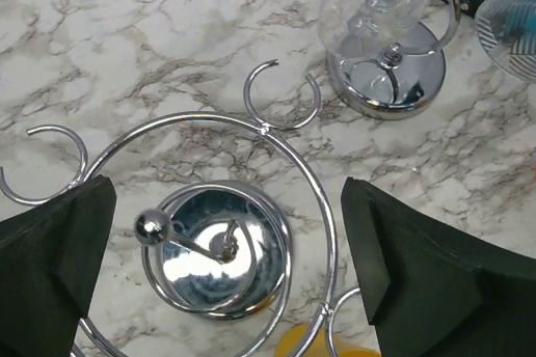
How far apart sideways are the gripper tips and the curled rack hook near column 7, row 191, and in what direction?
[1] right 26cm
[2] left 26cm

[2]

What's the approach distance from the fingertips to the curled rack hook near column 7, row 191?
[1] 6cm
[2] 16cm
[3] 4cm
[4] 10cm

[2]

